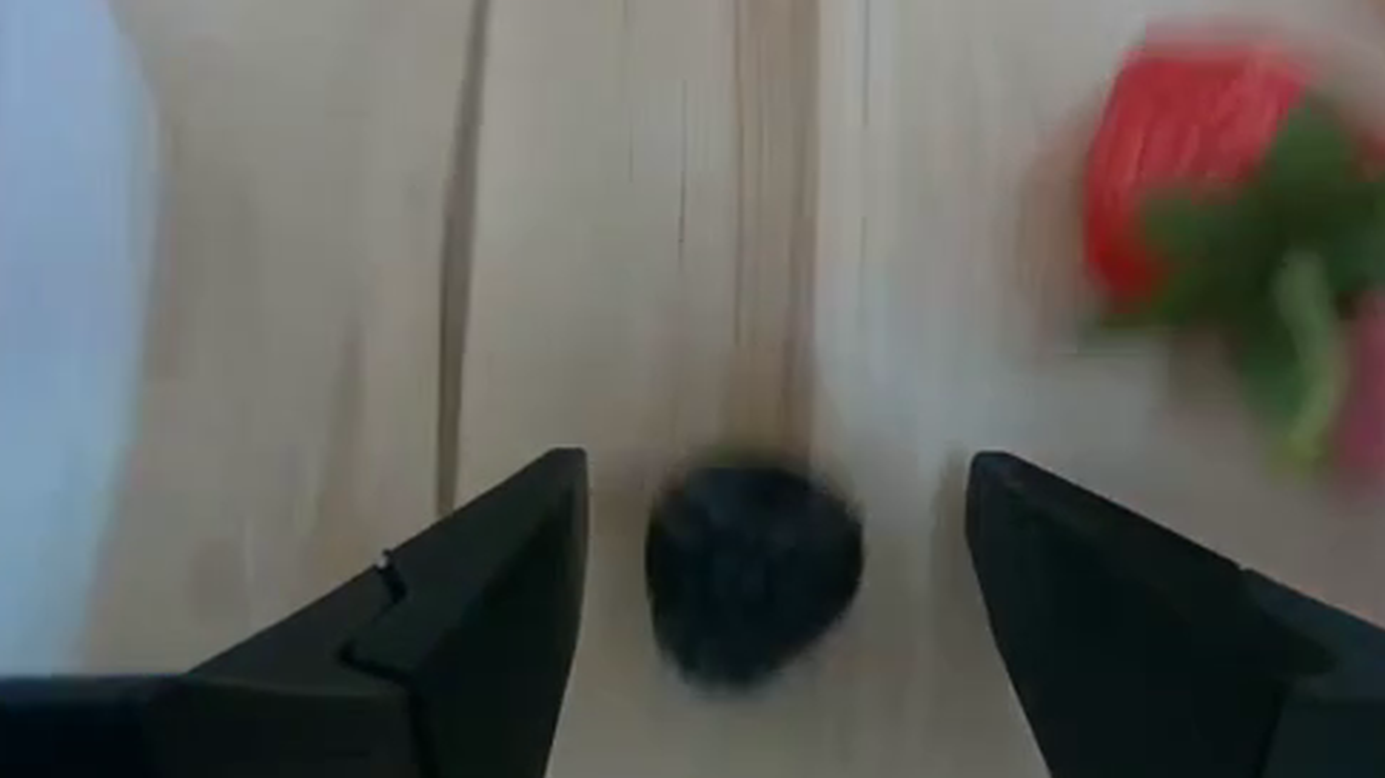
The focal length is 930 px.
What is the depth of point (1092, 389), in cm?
11.0
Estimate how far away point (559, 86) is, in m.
0.12
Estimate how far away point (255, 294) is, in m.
0.11
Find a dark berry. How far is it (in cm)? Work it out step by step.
Position in the image: (750, 568)
Edges: (753, 454), (753, 685)
Span in pixels = 685 - 454 = 231 px
Real span ≈ 2.3 cm
Distance from the camera = focal length × real span / span in pixels = 930 × 2.3 / 231 = 9.3 cm
